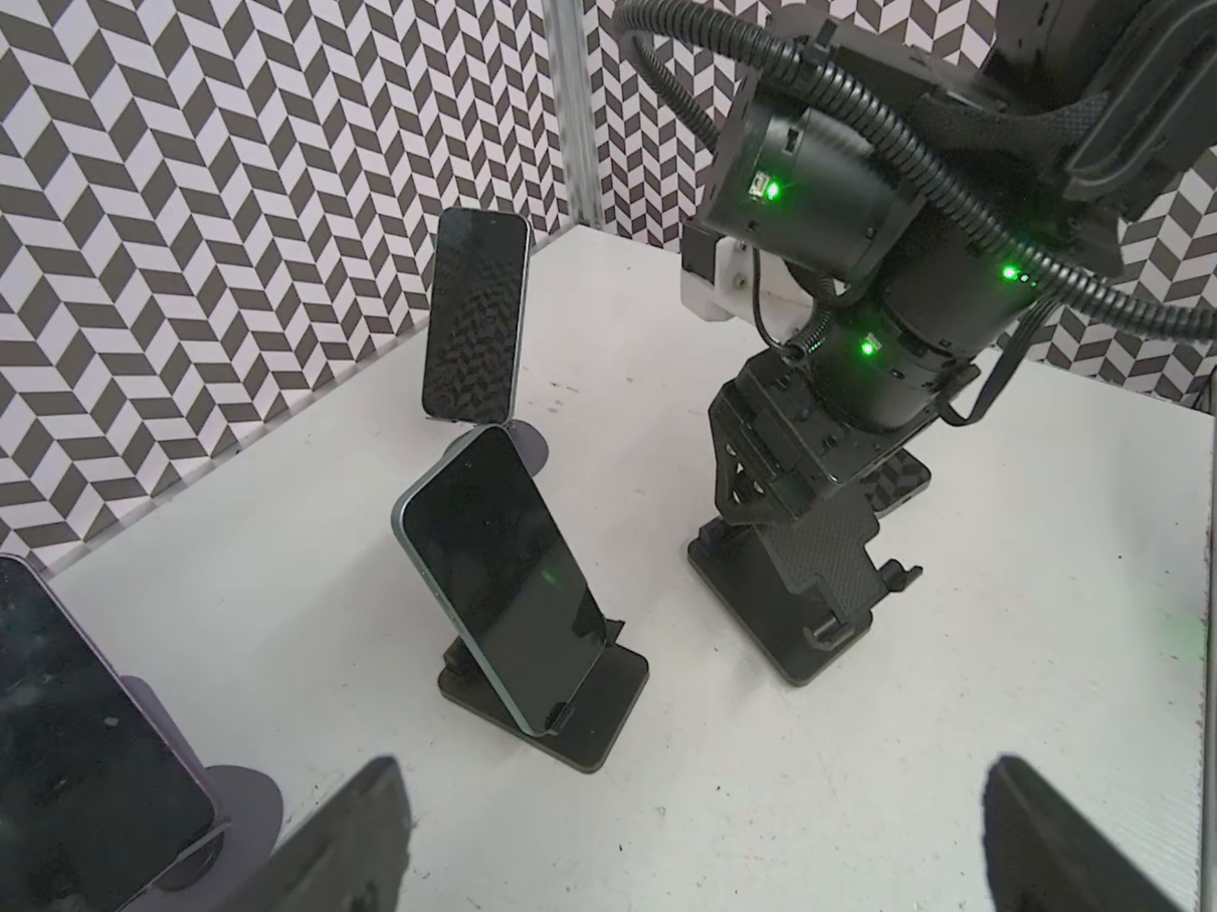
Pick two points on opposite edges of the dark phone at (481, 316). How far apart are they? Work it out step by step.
Actual size ~ 7.0 cm
Edge pixels: (430, 311), (521, 320)
Size in the image = sqrt((521 - 430)**2 + (320 - 311)**2) = 91 px
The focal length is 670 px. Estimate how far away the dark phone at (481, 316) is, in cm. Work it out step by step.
Depth = focal length * actual size / size in the image = 670 * 7.0 / 91 = 51.5 cm
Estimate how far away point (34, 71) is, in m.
0.419
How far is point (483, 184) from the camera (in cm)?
76.1
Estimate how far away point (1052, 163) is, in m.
0.183
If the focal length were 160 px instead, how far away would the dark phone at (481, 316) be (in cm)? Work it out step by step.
Depth = focal length * actual size / size in the image = 160 * 7.0 / 91 = 12.3 cm
